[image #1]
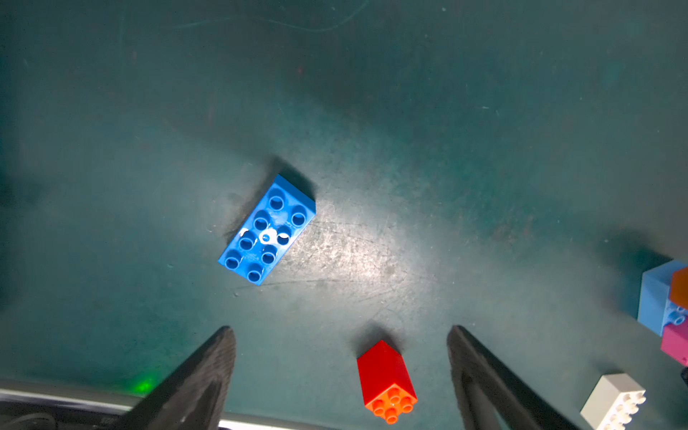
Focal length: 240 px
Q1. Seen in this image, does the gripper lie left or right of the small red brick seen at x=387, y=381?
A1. Left.

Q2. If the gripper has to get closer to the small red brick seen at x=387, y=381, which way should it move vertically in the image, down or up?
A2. Down.

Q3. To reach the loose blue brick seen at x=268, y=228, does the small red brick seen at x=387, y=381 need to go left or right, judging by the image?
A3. Left.

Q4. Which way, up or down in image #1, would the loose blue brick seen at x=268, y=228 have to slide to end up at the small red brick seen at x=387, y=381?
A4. Down.

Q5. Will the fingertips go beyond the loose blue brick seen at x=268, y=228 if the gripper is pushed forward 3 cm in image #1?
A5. No.

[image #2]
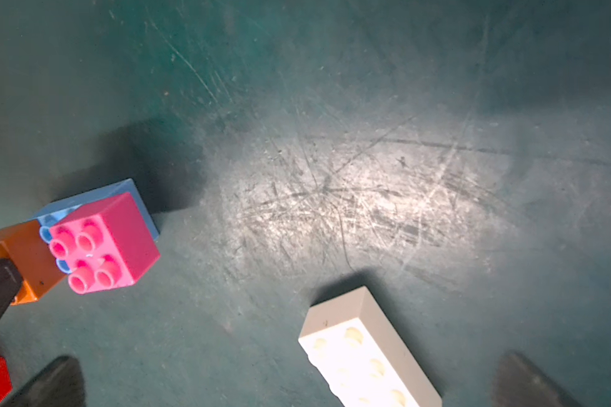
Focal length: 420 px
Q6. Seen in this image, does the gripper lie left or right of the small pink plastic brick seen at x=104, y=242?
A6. Right.

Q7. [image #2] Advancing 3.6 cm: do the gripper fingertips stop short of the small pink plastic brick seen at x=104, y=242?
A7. Yes.

